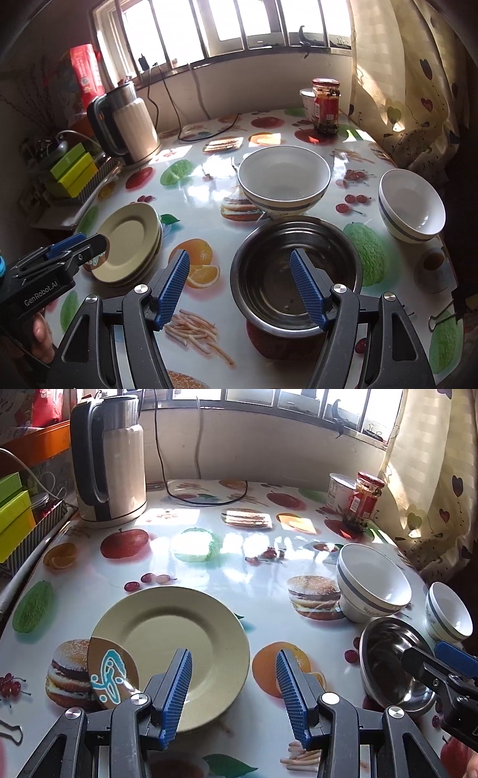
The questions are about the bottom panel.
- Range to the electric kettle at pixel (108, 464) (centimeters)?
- 29.2 centimeters
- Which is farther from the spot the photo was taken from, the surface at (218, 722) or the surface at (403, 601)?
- The surface at (403, 601)
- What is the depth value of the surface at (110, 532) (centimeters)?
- 35.3 centimeters
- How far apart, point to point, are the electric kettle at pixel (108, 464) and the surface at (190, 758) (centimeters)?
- 40.5 centimeters
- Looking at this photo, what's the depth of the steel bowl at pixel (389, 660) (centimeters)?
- 23.5 centimeters
